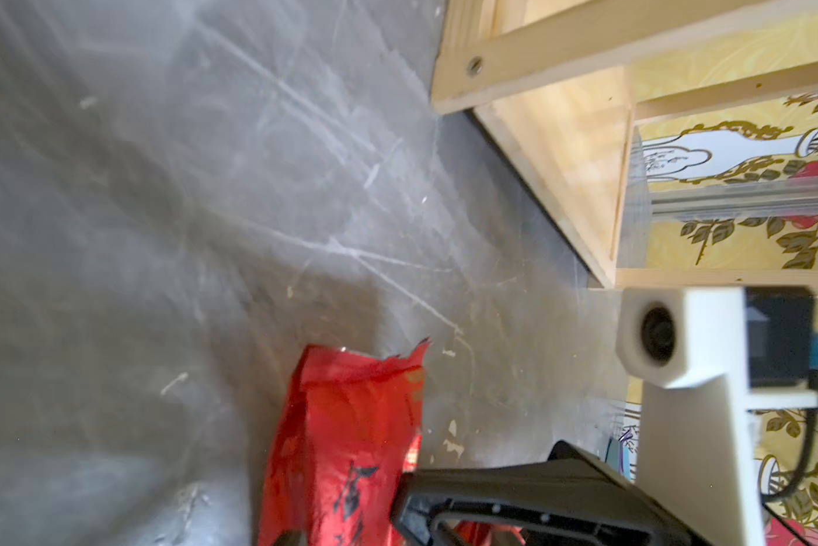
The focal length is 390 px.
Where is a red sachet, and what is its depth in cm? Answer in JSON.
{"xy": [351, 423], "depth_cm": 11.7}
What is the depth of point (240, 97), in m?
0.101
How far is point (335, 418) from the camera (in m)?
0.113
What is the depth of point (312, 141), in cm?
12.0
